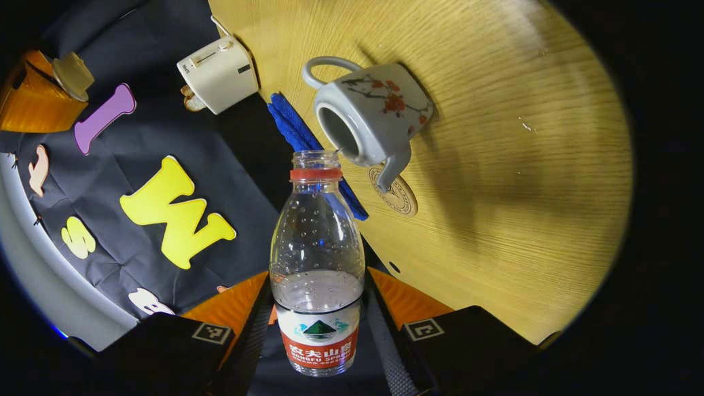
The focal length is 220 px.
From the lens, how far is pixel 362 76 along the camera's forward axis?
9.3cm

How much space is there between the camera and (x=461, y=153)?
123 millimetres

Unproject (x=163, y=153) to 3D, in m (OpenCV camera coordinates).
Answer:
(-0.495, -0.129, 0.404)

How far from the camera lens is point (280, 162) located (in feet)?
1.739

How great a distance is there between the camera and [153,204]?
0.416 metres

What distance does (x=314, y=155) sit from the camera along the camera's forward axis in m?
0.101

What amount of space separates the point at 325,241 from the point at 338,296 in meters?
0.034

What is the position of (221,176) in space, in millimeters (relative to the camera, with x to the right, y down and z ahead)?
(-332, -58, 481)

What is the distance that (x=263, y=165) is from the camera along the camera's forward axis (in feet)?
1.689

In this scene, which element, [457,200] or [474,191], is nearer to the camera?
[474,191]

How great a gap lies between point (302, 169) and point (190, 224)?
1.847 feet

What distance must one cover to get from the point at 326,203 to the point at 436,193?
11.5 cm

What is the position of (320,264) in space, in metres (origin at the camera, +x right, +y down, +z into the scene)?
(-0.014, 0.037, 0.101)

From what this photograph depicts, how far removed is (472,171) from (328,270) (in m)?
0.110

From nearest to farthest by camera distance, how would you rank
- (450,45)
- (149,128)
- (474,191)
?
(450,45) < (474,191) < (149,128)

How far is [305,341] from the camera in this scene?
0.098 meters

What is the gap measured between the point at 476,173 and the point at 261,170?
504mm

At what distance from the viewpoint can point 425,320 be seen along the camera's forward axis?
2.96 inches

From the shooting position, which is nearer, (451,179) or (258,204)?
(451,179)

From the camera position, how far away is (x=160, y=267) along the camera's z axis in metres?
0.451

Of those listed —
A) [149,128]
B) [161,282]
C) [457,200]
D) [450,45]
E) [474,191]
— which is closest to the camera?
[450,45]

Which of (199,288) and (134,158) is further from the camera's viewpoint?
(199,288)

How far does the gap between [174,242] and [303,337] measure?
1.968 ft
